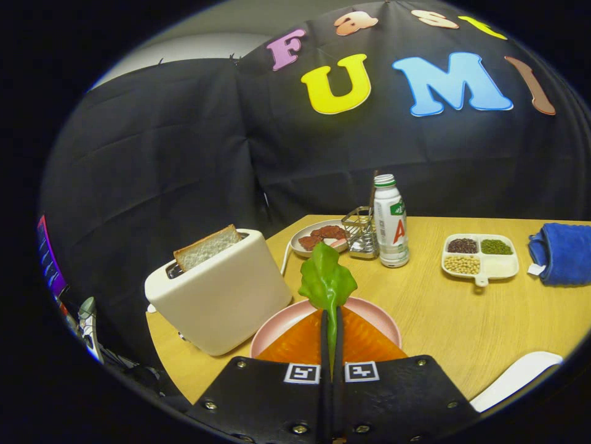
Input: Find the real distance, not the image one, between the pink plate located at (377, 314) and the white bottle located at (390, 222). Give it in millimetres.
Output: 181
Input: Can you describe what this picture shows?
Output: A gripper holds a green leaf over a plate on a wooden table, with a toaster, a bottle, a sectioned dish and a blue cloth around it, and colourful letters on a black curtain behind.
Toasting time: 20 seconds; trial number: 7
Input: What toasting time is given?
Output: The toasting time given is 20 seconds.
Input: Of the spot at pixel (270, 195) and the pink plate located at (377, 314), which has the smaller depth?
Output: pink plate located at (377, 314)
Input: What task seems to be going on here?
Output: Preparing food with leafy greens
